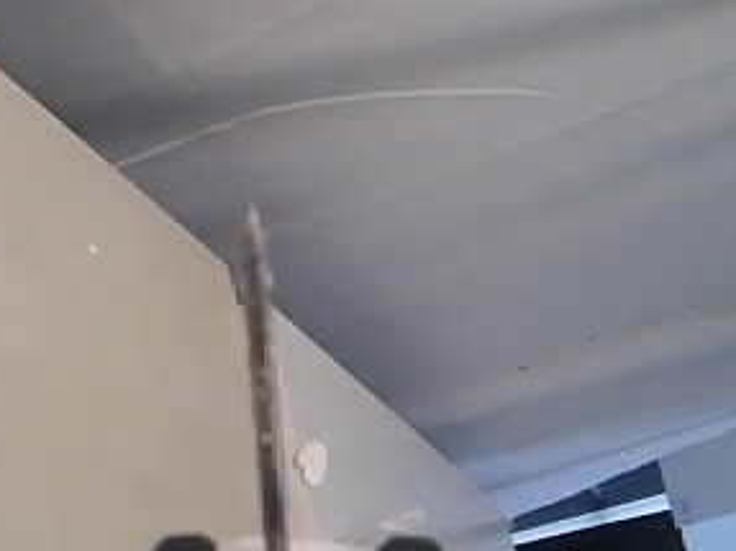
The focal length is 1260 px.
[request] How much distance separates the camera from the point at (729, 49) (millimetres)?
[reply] approx. 1074 mm
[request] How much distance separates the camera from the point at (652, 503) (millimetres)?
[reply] approx. 5779 mm
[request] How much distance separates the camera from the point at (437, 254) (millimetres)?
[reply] approx. 1286 mm
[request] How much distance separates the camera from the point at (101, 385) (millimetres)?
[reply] approx. 629 mm
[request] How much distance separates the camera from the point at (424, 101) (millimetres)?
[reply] approx. 1004 mm
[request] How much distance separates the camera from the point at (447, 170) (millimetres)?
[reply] approx. 1124 mm
